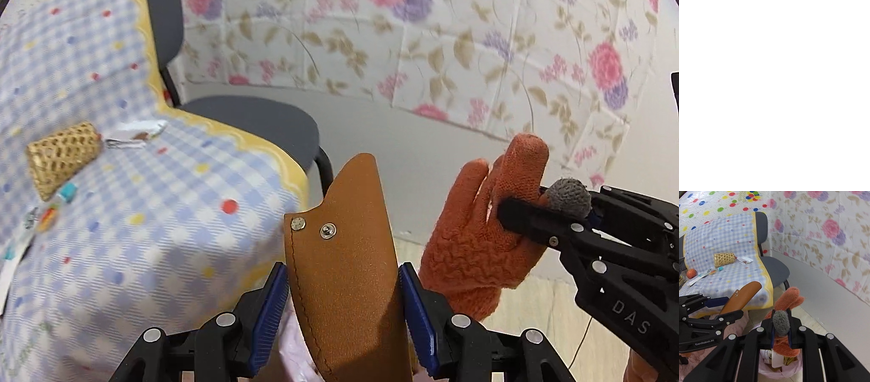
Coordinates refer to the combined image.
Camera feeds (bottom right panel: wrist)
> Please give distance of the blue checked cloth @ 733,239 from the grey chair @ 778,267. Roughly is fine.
38cm.
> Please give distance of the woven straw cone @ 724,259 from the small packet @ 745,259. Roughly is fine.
14cm.
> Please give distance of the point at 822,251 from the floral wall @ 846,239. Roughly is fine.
17cm.
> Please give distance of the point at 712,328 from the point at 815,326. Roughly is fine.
73cm.
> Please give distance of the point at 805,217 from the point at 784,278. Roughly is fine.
43cm.
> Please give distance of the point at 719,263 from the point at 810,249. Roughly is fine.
56cm.
